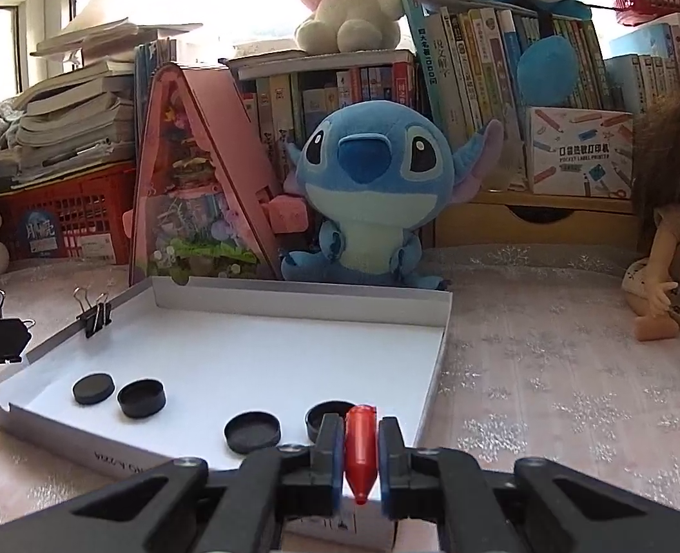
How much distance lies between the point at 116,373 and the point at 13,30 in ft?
2.843

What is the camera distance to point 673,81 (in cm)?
41.4

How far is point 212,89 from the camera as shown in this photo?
456 mm

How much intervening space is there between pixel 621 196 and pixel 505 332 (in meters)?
0.244

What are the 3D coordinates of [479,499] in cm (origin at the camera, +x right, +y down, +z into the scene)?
(2.3, 3.7, 7.2)

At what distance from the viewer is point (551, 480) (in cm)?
7.5

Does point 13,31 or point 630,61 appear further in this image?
point 13,31

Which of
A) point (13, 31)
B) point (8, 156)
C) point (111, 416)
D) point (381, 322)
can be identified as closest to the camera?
point (111, 416)

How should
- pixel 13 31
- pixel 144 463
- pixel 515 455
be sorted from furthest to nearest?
1. pixel 13 31
2. pixel 515 455
3. pixel 144 463

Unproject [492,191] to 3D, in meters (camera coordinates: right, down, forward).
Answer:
(0.166, -0.095, 0.505)

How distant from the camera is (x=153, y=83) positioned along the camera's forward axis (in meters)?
0.423

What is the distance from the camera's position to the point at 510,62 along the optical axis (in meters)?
0.508

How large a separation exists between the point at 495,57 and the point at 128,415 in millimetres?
530

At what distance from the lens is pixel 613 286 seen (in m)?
0.448

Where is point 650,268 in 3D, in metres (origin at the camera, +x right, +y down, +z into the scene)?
(0.287, -0.012, 0.379)

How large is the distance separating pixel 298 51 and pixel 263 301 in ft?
1.030

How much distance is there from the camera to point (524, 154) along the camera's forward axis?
497 mm

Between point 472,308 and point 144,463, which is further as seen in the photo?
point 472,308

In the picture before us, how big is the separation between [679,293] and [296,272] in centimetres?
37.3

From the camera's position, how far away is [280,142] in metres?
0.575

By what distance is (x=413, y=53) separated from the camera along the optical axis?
0.500m

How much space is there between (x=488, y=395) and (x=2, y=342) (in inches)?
11.48

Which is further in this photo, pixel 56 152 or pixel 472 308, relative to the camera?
pixel 56 152
